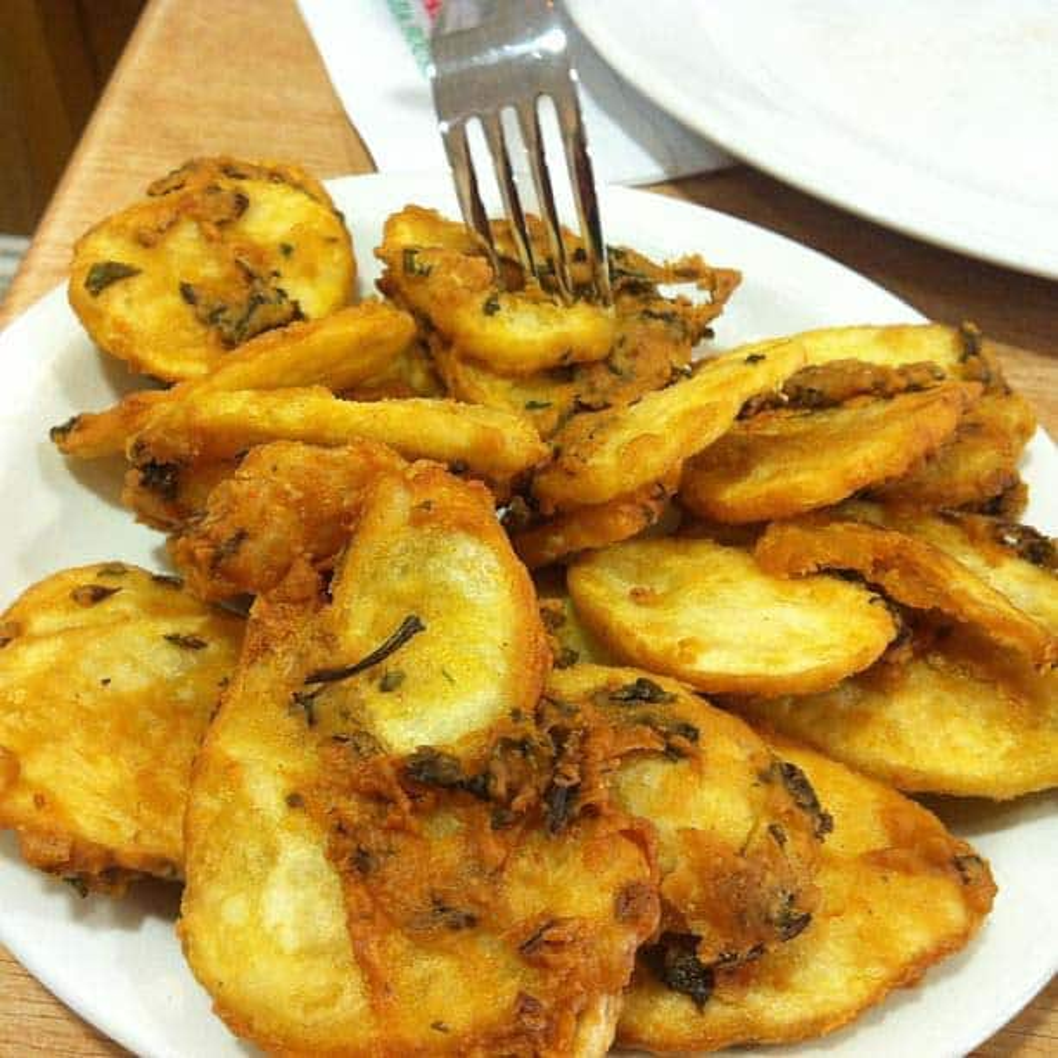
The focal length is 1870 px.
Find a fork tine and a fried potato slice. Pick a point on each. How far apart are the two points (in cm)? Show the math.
Fork tine: pixel (583, 187), depth ~ 35.6 cm
Fried potato slice: pixel (337, 426), depth ~ 29.4 cm
Offset in the image plane ~ 6.3 cm
Depth offset = 35.6 - 29.4 = 6.2 cm
Straight-line distance = sqrt(offset in the image plane**2 + depth offset**2) = sqrt(6.3**2 + 6.2**2) = 8.8 cm
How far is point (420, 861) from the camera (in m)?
0.257
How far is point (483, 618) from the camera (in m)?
0.268
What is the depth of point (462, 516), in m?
0.276
